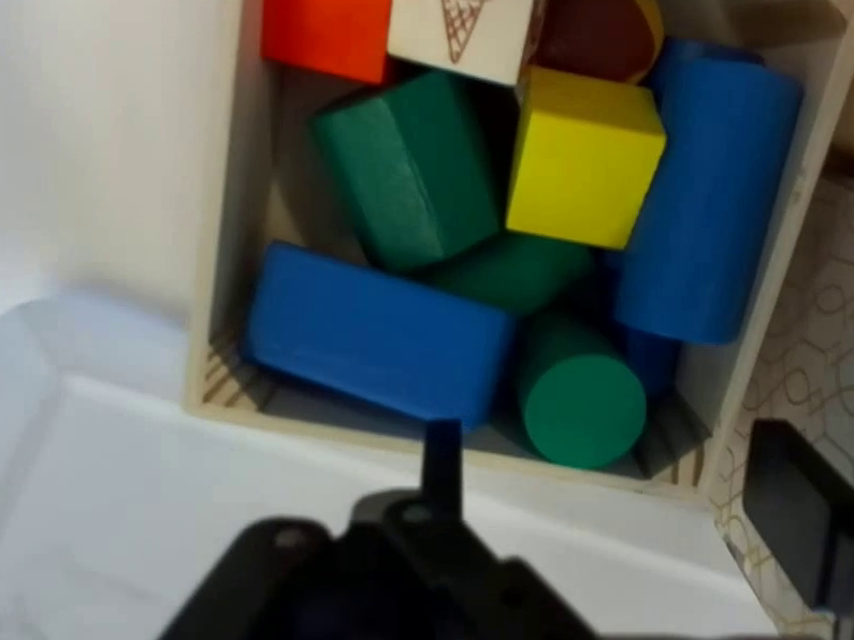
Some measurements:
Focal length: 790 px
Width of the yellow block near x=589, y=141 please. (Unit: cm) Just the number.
3
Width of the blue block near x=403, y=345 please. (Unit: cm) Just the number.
3
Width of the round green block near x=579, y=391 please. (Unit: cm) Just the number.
3
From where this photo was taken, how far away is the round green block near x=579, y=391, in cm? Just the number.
19
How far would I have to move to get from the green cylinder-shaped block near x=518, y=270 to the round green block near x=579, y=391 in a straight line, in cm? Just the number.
3
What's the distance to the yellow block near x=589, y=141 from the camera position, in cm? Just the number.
17
